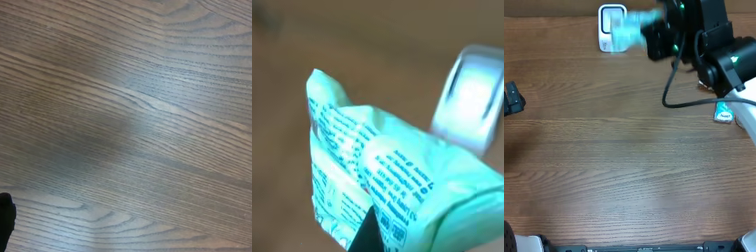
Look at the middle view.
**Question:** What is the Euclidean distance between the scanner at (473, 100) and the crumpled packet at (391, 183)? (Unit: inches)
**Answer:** 15.2 inches

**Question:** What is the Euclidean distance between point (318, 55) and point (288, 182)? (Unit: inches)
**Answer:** 12.4 inches

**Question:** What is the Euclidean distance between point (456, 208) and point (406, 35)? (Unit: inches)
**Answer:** 19.7 inches

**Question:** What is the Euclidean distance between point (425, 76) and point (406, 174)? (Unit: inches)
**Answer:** 20.7 inches

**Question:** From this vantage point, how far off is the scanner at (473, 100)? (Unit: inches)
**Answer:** 17.1 inches

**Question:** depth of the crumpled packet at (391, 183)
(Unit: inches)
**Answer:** 3.1 inches

